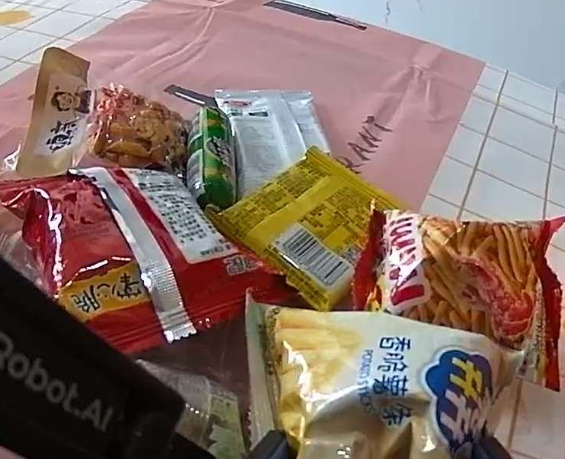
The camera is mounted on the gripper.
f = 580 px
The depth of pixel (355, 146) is 13.9 inches.
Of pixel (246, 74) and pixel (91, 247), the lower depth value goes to pixel (91, 247).
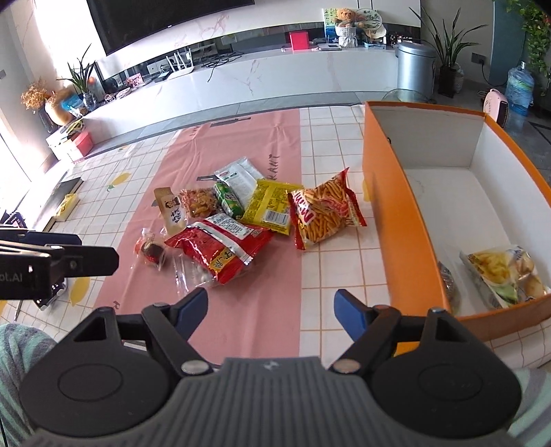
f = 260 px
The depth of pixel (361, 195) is 14.0 inches.
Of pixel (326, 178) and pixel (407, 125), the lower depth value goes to pixel (407, 125).
